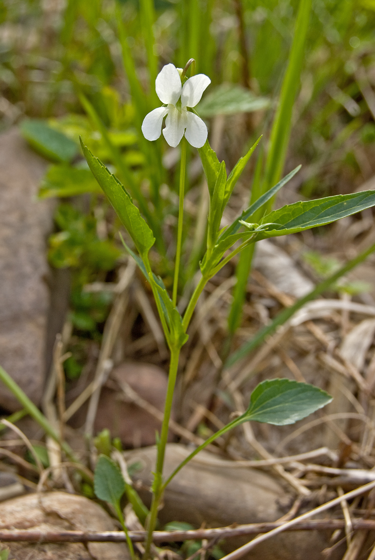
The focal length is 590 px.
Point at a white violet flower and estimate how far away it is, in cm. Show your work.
Position in the image: (177, 108)
Endpoints: (173, 147), (174, 66)
Size in pixels = √((174 − 173)² + (147 − 66)²) = 81 px
Real size ≈ 2.0 cm
Depth = focal length × real size ÷ size in pixels = 590 × 2.0 ÷ 81 = 14.6 cm
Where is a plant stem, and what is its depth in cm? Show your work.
Position in the image: (181, 215)
Endpoints: (174, 304), (184, 136)
Size in pixels = √((184 − 174)² + (304 − 136)²) = 168 px
Real size ≈ 4.4 cm
Depth = focal length × real size ÷ size in pixels = 590 × 4.4 ÷ 168 = 15.5 cm
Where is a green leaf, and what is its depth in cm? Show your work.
Position in the image: (121, 204)
Endpoints: (80, 140), (150, 248)
Size in pixels = √((150 − 80)² + (248 − 140)²) = 129 px
Real size ≈ 3.3 cm
Depth = focal length × real size ÷ size in pixels = 590 × 3.3 ÷ 129 = 15.1 cm
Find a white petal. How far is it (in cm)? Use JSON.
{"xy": [168, 84], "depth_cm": 14.4}
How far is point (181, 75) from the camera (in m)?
0.15
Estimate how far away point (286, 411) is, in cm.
17.2
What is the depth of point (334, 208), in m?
0.15
